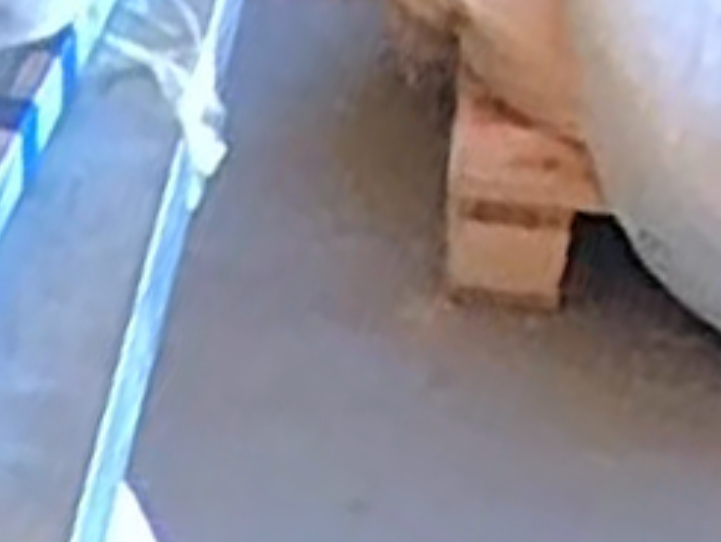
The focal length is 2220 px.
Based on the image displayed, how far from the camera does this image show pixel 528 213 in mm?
2057

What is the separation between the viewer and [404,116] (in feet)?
6.984

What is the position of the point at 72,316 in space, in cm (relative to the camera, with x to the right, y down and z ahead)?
(-7.1, 1.1, 54.1)

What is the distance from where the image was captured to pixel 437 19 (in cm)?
214.0

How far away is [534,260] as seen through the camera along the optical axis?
80.85 inches

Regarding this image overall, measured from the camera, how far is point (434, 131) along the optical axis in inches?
83.45

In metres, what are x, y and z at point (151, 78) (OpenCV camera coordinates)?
(-0.062, -0.057, 0.652)

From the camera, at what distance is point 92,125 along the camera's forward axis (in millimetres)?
625

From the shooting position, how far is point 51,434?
1.661 feet

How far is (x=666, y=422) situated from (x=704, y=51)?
316 mm

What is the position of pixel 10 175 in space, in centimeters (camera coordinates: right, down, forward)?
(-9.2, -2.5, 57.5)

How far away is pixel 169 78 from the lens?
25.72 inches

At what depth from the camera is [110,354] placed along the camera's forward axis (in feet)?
1.731
